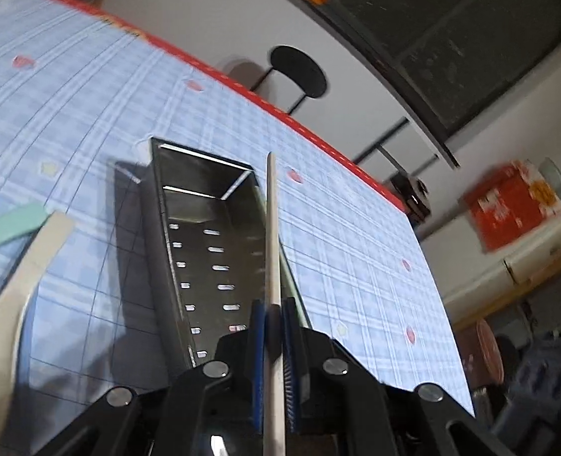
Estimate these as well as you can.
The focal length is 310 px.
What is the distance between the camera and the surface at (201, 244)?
Somewhere near 0.230 m.
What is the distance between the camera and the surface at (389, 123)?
Somewhere near 1.396 m.
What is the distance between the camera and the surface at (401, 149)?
Somewhere near 1.514 m.
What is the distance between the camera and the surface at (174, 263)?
Somewhere near 0.157 m.
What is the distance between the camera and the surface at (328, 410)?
Somewhere near 0.066 m.
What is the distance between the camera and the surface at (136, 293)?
Somewhere near 0.172 m.
